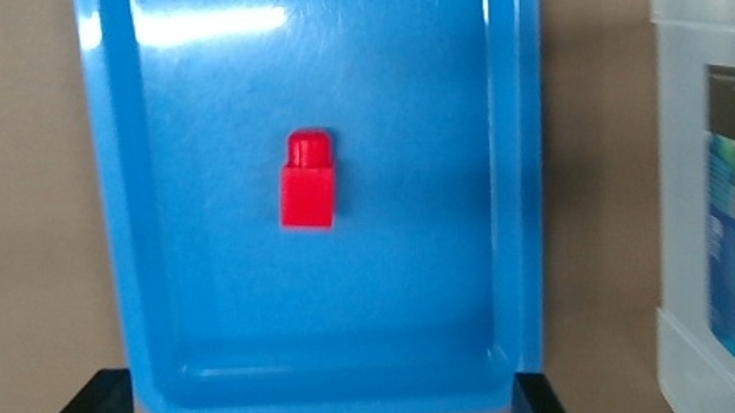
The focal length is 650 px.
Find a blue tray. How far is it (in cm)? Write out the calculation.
Position in the image: (359, 9)
Endpoints: (99, 165), (538, 137)
Size in pixels = sqrt((538 - 99)^2 + (165 - 137)^2) = 440 px
Real size ≈ 26.4 cm
Depth = focal length * real size / size in pixels = 650 * 26.4 / 440 = 39.0 cm
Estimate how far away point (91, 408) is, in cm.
13.0
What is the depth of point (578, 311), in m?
0.439
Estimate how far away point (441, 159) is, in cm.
41.5
